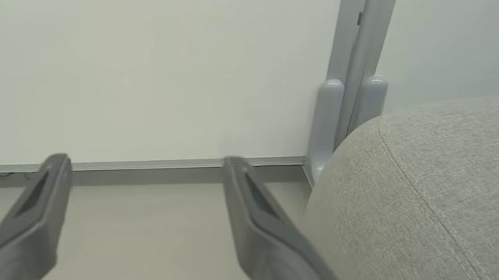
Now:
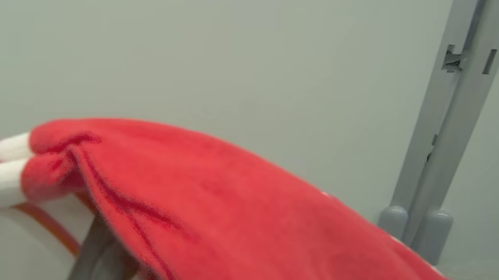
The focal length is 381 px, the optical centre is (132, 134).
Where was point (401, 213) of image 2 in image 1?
[338, 86]
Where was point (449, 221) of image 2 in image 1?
[384, 86]
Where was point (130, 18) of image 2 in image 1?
out of view
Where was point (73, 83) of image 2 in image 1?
out of view
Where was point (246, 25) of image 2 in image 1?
out of view
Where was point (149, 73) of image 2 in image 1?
out of view
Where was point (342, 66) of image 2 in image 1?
out of view
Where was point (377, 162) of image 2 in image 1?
[310, 36]
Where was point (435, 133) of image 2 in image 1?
out of view
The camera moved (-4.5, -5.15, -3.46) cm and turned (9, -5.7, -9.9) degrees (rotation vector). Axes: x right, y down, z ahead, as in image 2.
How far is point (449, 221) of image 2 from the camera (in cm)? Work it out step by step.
Match in image 1: (384, 86)
Lens distortion: too large to triangulate
Estimated depth ≈ 59.2 cm
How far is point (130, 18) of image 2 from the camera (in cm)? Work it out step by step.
Match in image 1: out of view, so can't triangulate
Estimated depth ≈ 60.0 cm
